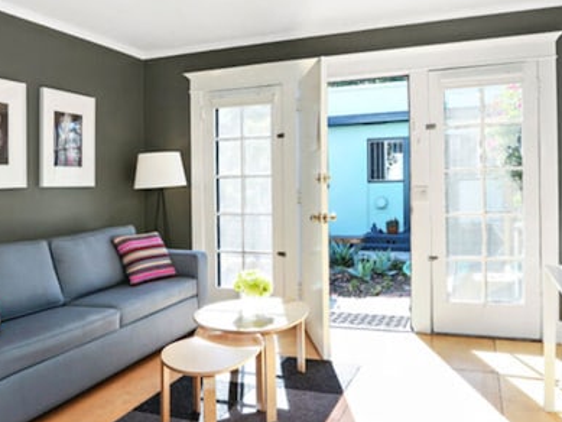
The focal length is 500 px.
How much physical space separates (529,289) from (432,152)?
1216 mm

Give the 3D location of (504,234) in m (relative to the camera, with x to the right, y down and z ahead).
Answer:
(1.66, 0.17, 3.70)

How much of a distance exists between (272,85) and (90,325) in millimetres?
2435

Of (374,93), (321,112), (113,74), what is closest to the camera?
(321,112)

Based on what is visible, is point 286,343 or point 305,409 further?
point 286,343

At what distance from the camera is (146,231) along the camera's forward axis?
16.0 feet

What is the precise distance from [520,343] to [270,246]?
2074 millimetres

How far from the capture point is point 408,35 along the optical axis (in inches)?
151

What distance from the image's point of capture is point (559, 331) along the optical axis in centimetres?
361

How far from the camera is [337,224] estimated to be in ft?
28.4

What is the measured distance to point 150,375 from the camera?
3.24 m

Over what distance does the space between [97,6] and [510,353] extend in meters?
3.74

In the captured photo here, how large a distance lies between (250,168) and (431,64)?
174cm

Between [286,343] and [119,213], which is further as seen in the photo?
[119,213]

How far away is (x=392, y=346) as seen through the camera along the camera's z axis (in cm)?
364

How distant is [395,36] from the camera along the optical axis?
12.7 feet

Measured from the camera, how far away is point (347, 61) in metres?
3.98

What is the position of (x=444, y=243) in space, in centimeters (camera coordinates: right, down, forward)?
(125, 24, 384)

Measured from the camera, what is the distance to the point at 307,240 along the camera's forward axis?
3.92 meters

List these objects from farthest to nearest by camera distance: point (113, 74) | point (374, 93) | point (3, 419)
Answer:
point (374, 93)
point (113, 74)
point (3, 419)

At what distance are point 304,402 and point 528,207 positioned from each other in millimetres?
2142

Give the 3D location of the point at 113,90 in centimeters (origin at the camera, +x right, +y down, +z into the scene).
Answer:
(-148, -107, 443)
